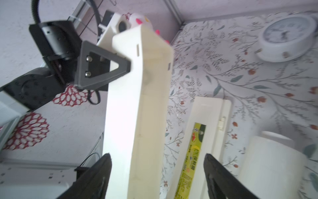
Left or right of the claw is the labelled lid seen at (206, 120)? Right.
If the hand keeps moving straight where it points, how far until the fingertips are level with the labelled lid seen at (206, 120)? About 0.160 m.
